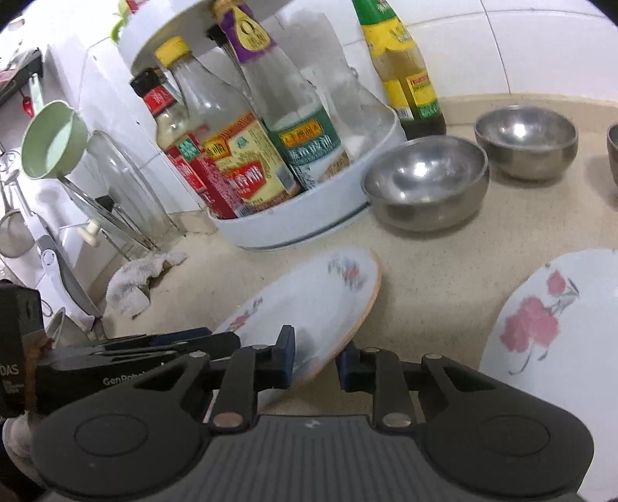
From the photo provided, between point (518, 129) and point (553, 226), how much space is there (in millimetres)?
128

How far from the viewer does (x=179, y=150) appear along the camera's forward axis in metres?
0.272

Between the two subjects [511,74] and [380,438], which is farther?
[511,74]

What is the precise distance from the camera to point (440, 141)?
0.243 meters

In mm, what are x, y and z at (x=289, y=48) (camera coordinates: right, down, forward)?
(-27, -255, 260)

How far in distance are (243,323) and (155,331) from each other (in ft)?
0.783

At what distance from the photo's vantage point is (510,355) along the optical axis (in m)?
0.124

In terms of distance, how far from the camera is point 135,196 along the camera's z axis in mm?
464

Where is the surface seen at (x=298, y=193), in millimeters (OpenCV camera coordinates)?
(-15, -82, 307)

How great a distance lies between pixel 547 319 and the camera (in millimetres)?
126

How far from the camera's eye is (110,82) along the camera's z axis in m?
0.311

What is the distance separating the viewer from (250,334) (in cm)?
18.4

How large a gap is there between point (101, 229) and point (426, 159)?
577mm

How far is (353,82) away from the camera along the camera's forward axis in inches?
10.69

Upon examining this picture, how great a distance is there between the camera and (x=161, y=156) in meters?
0.410

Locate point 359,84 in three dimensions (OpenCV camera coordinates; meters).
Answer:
(0.068, -0.271, 0.356)

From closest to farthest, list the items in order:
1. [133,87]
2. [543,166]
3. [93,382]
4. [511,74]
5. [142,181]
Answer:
[93,382]
[543,166]
[133,87]
[511,74]
[142,181]

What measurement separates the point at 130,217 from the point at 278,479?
1.891ft

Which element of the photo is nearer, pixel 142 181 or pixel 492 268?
pixel 492 268

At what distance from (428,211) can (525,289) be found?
0.091 meters

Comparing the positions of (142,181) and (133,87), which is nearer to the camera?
(133,87)

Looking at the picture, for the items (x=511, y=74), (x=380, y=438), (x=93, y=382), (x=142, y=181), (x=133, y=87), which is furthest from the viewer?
(x=142, y=181)

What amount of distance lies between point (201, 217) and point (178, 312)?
18.6 centimetres
